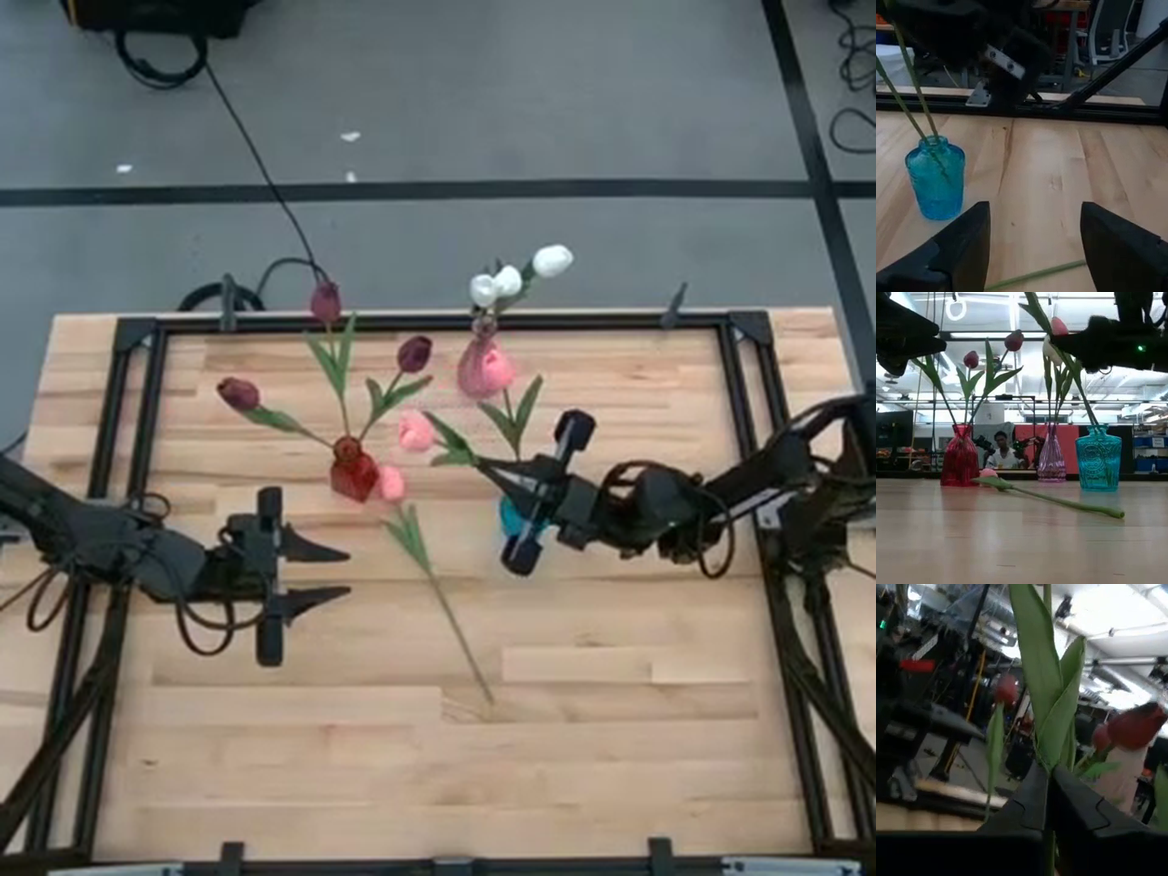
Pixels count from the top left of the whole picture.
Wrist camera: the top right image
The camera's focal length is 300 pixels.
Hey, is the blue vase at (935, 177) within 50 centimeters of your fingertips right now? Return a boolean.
true
